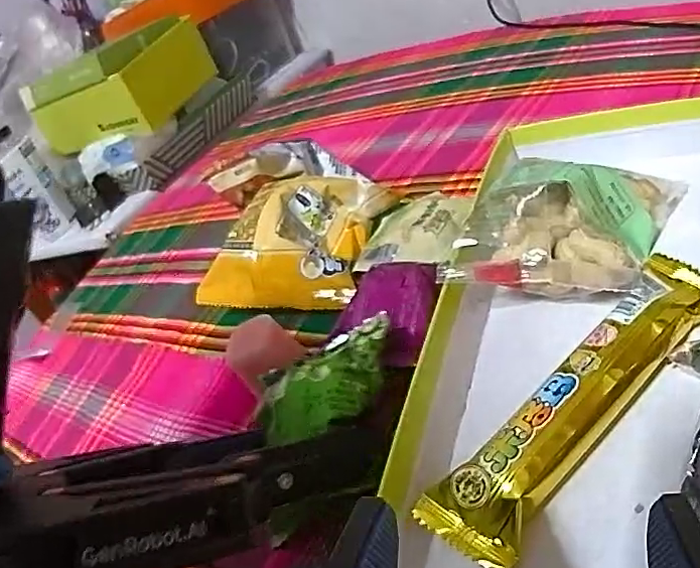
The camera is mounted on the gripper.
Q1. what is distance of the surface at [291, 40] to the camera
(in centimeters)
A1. 100.2 cm

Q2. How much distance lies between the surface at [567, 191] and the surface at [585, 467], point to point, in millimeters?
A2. 107 mm

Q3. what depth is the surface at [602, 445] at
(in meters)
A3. 0.186 m

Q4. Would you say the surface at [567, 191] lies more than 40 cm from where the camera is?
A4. no

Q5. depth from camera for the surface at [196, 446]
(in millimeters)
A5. 230 mm

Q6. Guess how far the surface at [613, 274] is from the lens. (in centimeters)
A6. 20.9 cm

